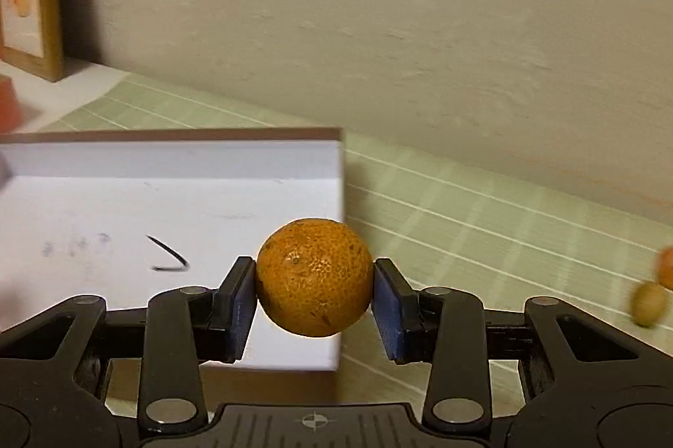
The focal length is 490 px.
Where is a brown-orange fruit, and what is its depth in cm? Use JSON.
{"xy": [313, 265], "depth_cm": 12.0}
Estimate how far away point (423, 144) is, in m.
0.439
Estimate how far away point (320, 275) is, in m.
0.118
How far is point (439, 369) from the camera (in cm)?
6.9
